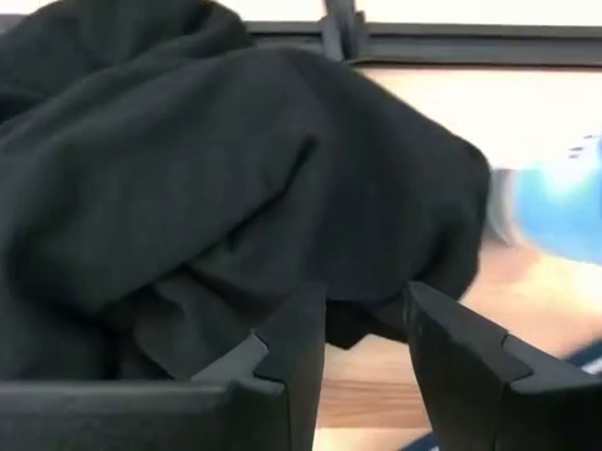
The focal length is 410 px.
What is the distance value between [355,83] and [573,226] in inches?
4.33

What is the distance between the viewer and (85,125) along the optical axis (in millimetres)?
177

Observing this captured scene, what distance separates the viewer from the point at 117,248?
176mm

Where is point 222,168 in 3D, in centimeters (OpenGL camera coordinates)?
(-3.4, 2.5, -18.0)

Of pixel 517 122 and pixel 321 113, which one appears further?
pixel 517 122

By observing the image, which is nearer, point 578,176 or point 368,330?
point 578,176

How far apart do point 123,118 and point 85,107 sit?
0.025m

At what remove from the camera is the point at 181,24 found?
223 mm

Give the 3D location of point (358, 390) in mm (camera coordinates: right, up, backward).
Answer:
(34, -98, -237)

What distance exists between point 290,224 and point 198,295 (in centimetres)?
5.1

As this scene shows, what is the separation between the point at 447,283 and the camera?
19.5 centimetres

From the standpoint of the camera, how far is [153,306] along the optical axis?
7.44 inches

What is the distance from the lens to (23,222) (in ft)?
0.545

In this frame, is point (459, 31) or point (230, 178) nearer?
point (230, 178)

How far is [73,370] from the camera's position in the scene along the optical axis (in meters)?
0.176

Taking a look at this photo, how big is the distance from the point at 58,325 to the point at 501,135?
0.846 feet

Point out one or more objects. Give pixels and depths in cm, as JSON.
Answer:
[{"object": "black garment", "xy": [171, 188], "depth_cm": 17.8}]

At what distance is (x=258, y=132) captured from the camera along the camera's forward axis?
181 mm
